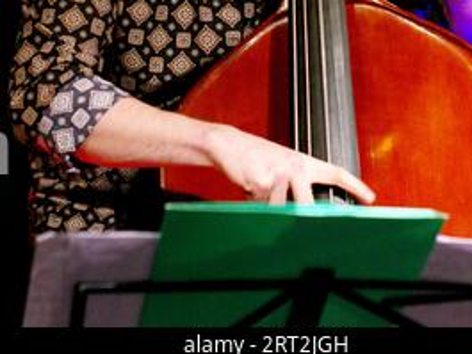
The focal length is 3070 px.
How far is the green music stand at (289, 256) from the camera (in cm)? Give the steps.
Edges: (151, 266), (425, 264)
Physical size ≈ 26.2 cm
Size in pixels = √((425 - 151)² + (266 - 264)²) = 274 px
Depth = focal length · physical size / size in pixels = 3070 · 26.2 / 274 = 293.6 cm
